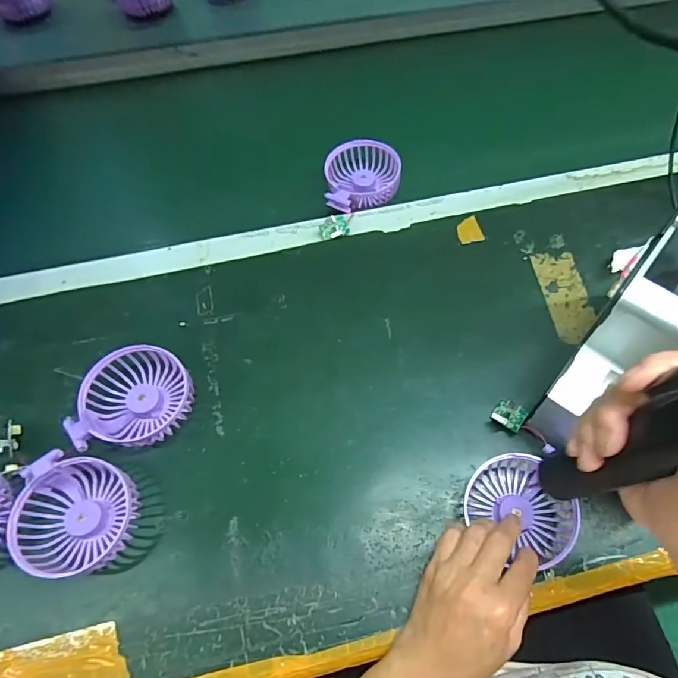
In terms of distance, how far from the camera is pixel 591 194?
1.643 feet

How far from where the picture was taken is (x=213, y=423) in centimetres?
43.2

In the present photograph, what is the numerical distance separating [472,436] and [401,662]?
0.612 feet

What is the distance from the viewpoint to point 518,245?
1.587 feet

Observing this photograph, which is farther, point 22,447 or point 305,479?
point 22,447

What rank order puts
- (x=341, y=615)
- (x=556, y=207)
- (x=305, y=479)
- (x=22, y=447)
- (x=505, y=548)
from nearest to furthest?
(x=505, y=548), (x=341, y=615), (x=305, y=479), (x=22, y=447), (x=556, y=207)

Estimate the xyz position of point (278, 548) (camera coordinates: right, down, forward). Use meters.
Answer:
(-0.047, 0.175, 0.372)

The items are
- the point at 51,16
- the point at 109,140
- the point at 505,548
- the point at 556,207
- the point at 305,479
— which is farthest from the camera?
the point at 51,16

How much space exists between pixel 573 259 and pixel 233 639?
47.5cm

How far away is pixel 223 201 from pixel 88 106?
213 mm

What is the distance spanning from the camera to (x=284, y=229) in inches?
21.44

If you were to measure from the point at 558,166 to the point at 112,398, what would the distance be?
628 mm

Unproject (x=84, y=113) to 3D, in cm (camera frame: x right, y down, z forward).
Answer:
(-36.1, -32.4, 77.2)

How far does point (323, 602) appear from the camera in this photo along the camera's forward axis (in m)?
0.345

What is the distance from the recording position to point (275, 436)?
41.8 cm

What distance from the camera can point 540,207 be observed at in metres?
0.502

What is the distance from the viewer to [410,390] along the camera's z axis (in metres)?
0.421

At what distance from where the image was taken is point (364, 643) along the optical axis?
0.329m

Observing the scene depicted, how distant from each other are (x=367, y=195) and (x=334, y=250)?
0.085 meters

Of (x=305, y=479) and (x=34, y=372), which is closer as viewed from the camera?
(x=305, y=479)

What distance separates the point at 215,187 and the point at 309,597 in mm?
699

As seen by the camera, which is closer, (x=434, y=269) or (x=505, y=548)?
(x=505, y=548)

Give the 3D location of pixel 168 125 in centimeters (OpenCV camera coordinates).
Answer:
(-25.5, -32.9, 80.2)
